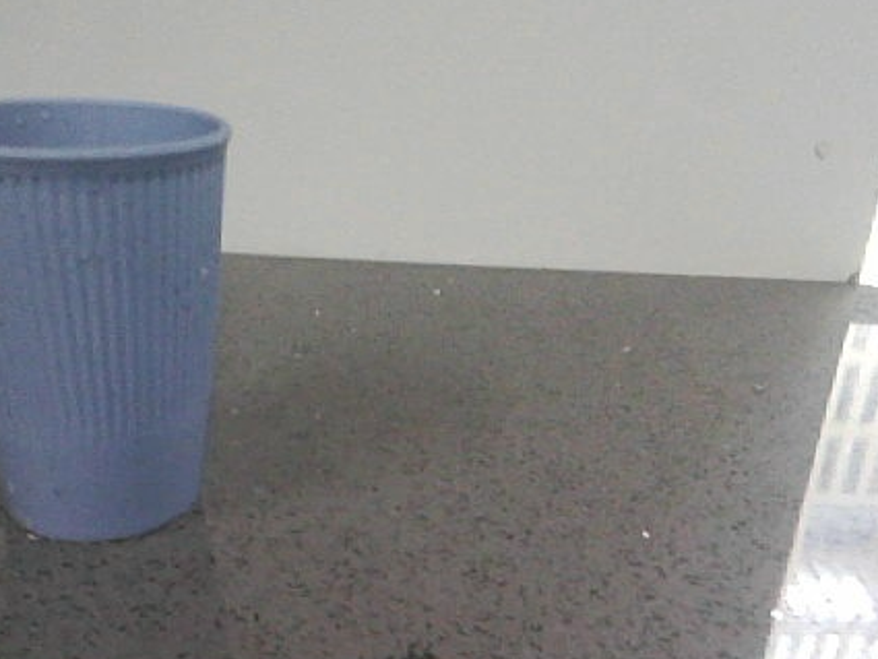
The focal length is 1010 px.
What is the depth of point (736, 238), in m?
0.54
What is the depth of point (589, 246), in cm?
54.6
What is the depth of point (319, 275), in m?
0.52
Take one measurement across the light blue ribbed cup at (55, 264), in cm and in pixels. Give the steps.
Actual size ≈ 12.3 cm
Opposite edges: (48, 535), (60, 101)
Apparent size = √((60 - 48)² + (535 - 101)²) = 434 px
